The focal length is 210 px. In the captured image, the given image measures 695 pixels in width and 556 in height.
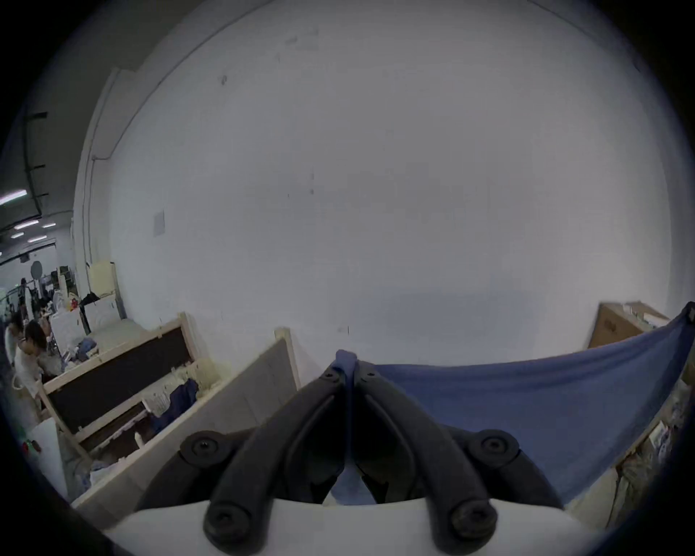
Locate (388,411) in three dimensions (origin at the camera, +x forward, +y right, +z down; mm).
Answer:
(66, 15, 50)

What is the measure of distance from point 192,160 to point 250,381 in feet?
4.061

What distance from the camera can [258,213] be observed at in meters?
0.812

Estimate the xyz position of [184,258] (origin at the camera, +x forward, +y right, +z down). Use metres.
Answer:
(1.042, -1.046, -0.130)

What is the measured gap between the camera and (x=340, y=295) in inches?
30.98

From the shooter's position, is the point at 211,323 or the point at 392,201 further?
the point at 211,323

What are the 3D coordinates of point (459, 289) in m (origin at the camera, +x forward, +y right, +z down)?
(0.656, 0.391, 0.038)

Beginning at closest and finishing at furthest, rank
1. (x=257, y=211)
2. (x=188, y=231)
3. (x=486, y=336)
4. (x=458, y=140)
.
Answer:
(x=458, y=140)
(x=486, y=336)
(x=257, y=211)
(x=188, y=231)

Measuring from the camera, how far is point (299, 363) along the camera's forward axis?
36.32 inches

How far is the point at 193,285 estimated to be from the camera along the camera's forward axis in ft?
3.490

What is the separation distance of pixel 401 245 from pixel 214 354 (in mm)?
1343

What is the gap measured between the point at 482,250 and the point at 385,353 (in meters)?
0.535

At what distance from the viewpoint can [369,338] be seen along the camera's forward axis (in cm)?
79.3

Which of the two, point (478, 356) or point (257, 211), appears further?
point (257, 211)

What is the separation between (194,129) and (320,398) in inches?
61.02

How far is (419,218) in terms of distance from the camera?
0.645 m

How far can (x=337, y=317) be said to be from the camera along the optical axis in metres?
0.811

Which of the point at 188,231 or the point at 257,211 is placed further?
the point at 188,231

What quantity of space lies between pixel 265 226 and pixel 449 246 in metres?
0.725

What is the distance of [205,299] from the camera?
105.0 centimetres

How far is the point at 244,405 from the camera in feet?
1.807

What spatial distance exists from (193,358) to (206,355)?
0.455ft

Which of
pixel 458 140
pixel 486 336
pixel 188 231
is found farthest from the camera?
pixel 188 231
